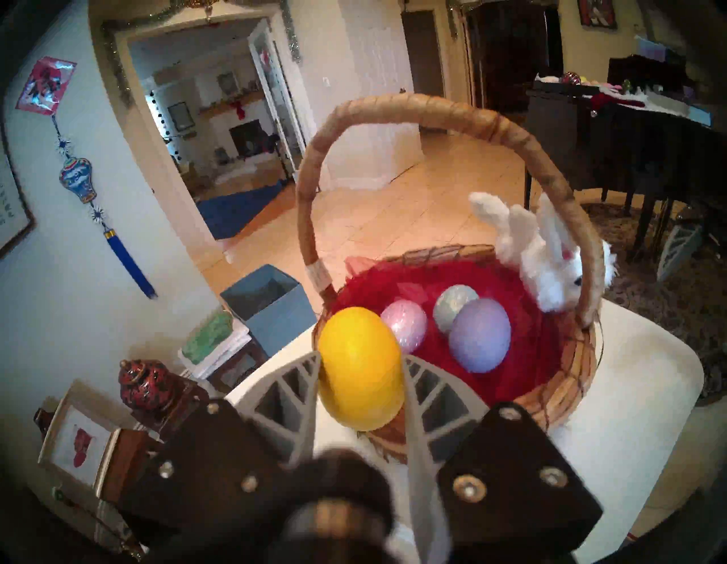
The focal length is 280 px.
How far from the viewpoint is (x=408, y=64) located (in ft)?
9.716

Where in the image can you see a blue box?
[271,303]

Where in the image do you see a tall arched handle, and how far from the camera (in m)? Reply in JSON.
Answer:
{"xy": [433, 112], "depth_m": 0.129}

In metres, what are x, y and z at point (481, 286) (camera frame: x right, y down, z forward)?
(0.113, 0.005, 0.258)

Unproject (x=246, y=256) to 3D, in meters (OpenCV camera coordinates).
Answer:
(-1.086, -0.226, 2.526)

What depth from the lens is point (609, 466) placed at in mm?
196

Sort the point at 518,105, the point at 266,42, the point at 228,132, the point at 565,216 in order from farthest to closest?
the point at 228,132
the point at 518,105
the point at 266,42
the point at 565,216

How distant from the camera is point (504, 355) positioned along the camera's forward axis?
0.176 meters

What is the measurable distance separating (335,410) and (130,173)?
4.350ft

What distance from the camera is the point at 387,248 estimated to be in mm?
2072

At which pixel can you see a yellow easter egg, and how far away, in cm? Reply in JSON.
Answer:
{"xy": [359, 368], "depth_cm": 11.6}

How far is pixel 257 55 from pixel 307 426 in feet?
13.558

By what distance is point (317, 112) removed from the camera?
2.891 meters

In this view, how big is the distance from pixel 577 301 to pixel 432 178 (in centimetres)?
309.5

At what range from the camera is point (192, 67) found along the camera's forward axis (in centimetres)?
315.2

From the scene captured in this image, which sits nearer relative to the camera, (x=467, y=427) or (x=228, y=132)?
(x=467, y=427)

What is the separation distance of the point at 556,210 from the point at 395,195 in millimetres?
2826

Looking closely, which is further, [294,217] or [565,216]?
[294,217]

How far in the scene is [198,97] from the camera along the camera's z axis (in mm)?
3762

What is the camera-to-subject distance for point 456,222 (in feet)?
7.063
